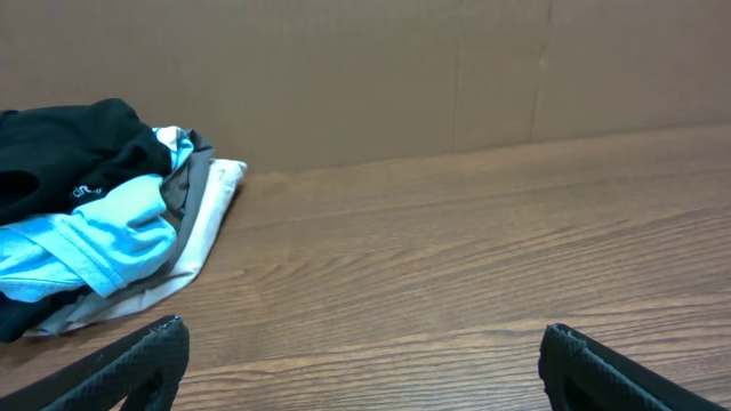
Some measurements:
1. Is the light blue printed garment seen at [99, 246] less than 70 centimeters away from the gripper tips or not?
yes
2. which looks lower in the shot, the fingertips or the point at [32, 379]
the point at [32, 379]
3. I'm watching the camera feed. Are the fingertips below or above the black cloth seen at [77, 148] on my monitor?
below
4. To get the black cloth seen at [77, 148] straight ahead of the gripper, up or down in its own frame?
down
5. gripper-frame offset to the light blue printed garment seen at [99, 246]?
left by 22.1 centimeters; down by 9.1 centimeters; forward by 18.7 centimeters
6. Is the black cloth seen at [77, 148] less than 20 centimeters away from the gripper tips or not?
no
